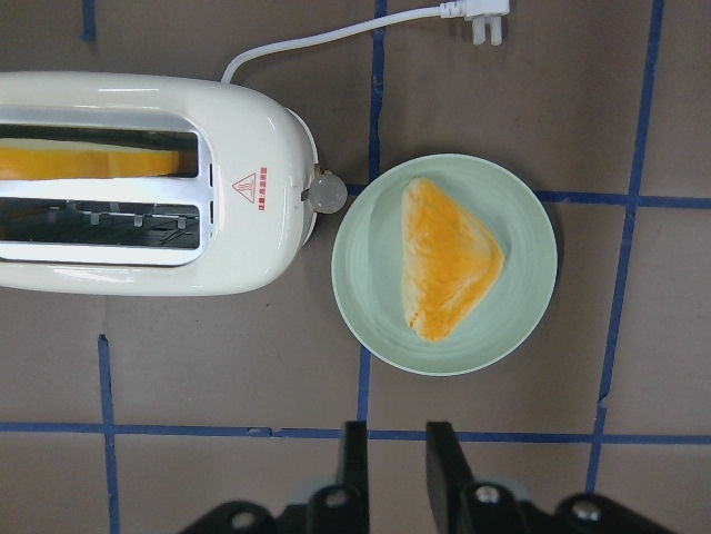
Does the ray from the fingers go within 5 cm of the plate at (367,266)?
yes

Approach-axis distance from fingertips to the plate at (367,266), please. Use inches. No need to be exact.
approximately 12 in

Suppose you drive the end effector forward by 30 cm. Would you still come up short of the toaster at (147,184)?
no

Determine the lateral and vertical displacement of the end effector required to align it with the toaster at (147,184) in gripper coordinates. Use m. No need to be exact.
left 0.14 m, then up 0.09 m

